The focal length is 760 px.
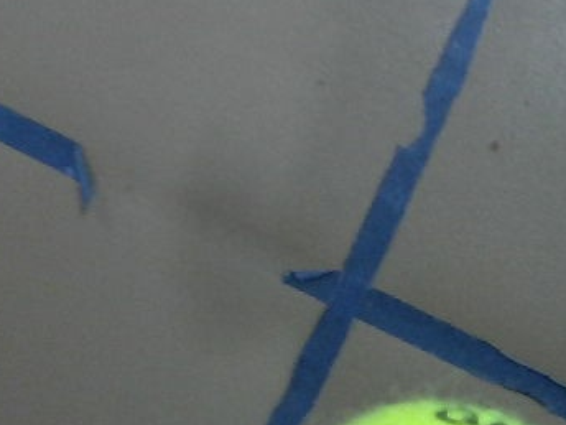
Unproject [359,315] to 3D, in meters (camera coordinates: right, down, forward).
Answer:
(0.022, 0.030, 0.223)

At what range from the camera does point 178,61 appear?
233mm

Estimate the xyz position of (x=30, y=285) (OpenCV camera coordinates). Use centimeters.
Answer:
(-7.3, 2.1, 23.6)

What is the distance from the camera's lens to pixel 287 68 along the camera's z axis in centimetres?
22.9

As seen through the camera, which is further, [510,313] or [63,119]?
[63,119]

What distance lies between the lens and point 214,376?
0.228m

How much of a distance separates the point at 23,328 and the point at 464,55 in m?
0.152

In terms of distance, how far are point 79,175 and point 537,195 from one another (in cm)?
13.6

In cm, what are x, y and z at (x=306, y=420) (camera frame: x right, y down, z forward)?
(0.7, 5.9, 22.4)

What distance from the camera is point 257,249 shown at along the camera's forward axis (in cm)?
22.8

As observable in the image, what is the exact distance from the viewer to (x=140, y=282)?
23.2 centimetres

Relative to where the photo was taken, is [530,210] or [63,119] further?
[63,119]

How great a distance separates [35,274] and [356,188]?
97 mm

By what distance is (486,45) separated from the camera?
221mm

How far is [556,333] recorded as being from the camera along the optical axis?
0.704 feet

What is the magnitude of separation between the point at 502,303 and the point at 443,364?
0.080ft

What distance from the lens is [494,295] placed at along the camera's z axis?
0.217 meters

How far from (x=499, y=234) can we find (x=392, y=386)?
5.3cm

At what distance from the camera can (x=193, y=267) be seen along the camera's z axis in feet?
0.755
